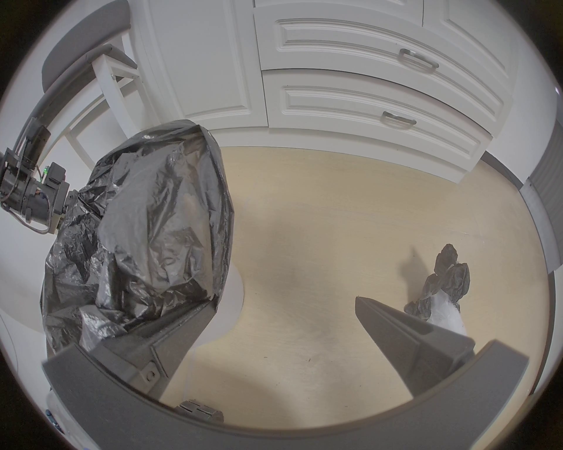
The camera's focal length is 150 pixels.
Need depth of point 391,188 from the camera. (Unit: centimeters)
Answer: 38.9 cm
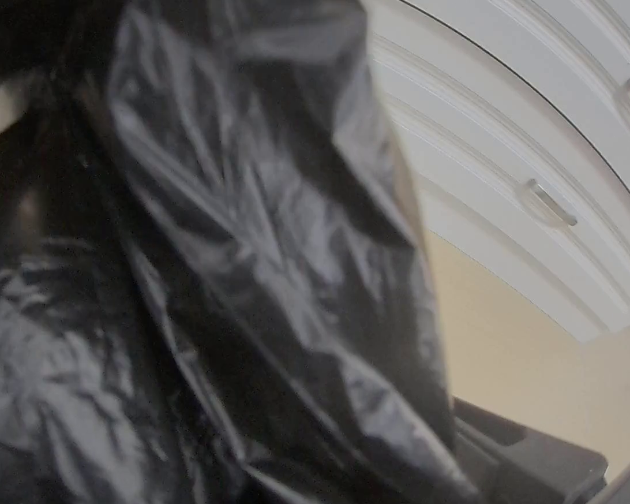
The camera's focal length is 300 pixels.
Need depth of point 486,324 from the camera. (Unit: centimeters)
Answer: 45.9 cm
